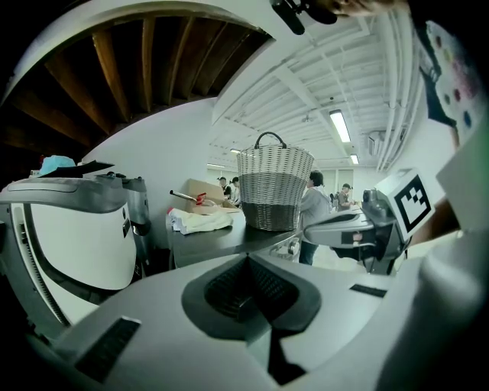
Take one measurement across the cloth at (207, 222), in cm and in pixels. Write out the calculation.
Actual size ≈ 30.0 cm
Edge pixels: (171, 220), (232, 224)
Apparent size = sqrt((232 - 171)^2 + (224 - 220)^2) = 61 px
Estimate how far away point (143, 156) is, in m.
1.136
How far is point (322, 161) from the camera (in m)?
4.192
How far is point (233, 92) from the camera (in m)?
1.289
